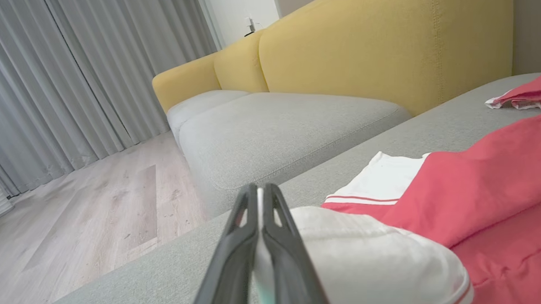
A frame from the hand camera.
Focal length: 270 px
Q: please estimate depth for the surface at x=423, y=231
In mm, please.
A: 210
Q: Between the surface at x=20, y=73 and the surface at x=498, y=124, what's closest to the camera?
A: surface at x=498, y=124
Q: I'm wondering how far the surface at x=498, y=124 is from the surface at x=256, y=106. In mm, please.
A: 813
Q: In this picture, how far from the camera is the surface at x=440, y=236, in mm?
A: 199
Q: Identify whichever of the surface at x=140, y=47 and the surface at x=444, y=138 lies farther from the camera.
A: surface at x=140, y=47
